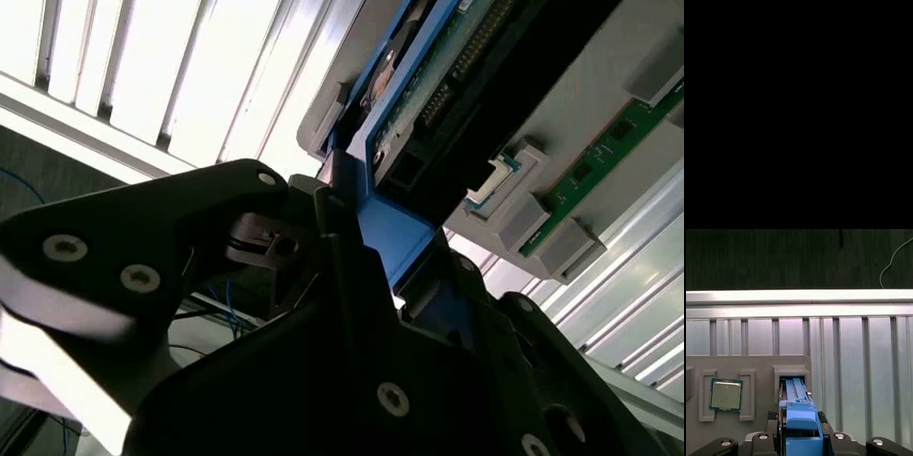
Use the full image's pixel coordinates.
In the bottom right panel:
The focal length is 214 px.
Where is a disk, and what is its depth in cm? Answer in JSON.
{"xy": [801, 424], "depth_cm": 12.0}
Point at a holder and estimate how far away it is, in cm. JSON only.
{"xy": [721, 365], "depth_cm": 26.0}
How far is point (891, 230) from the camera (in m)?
1.172
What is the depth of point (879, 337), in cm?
28.4
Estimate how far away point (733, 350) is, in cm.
26.9
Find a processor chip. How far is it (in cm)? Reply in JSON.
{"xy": [726, 395], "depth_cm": 24.8}
